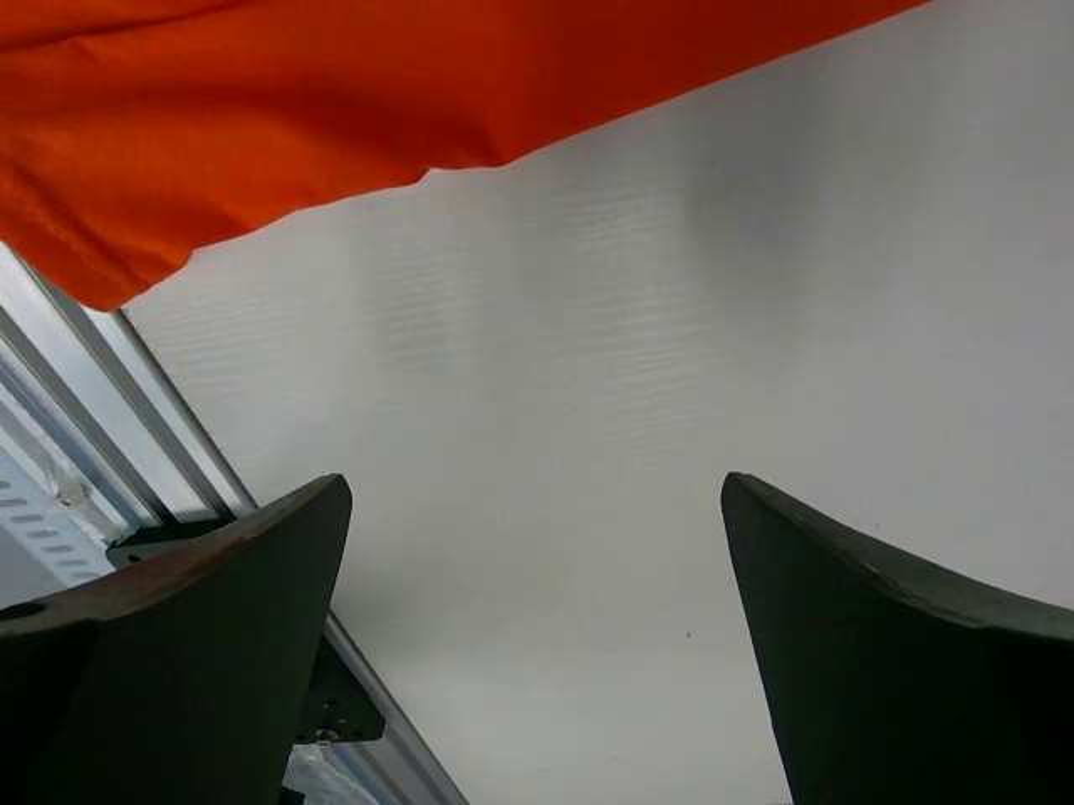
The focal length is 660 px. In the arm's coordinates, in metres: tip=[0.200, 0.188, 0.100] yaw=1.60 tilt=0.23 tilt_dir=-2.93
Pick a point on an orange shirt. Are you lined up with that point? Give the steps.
Orange shirt: at (170, 126)
Going straight down, the gripper lands at: (547, 300)
Error right in the picture ≈ -0.098 m
Error up in the picture ≈ 0.062 m
Picture right, in the arm's axes = (cos(yaw), sin(yaw)) = (cos(1.60), sin(1.60)) = (-0.029, 1.000)
Picture up, in the arm's axes = (-sin(yaw), cos(yaw)) = (-1.000, -0.029)
Move = error right * picture right + error up * picture up = -0.098 * (-0.029, 1.000) + 0.062 * (-1.000, -0.029) = (-0.059, -0.100) m
Target = tip + move = (0.200, 0.188) + (-0.059, -0.100) = (0.141, 0.088) m
Distance to move = sqrt((-0.059)^2 + (-0.100)^2) = 0.116 m
Lined up (within 0.02 m)? 0.116 >= 0.02, so no
